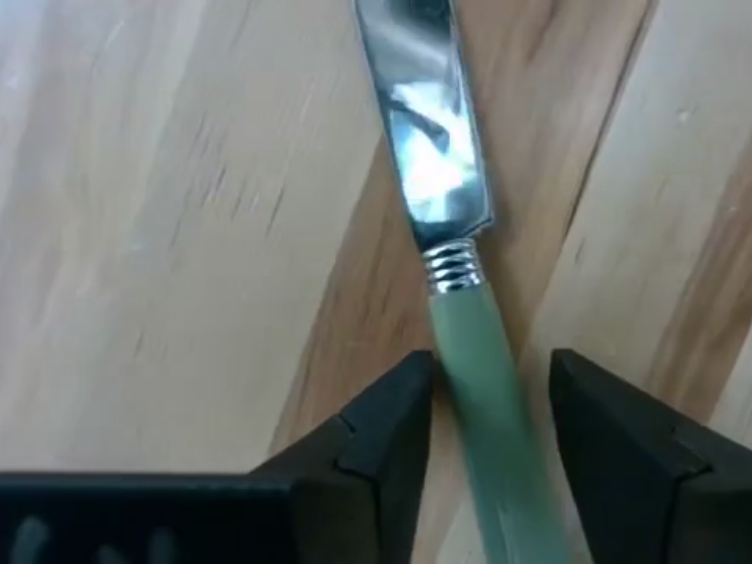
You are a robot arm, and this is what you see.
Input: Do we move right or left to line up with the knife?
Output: left
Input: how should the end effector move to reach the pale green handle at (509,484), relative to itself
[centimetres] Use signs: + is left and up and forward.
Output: [0.0, -0.9, -2.3]
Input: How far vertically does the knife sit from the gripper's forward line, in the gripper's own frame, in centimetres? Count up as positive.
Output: 6.7
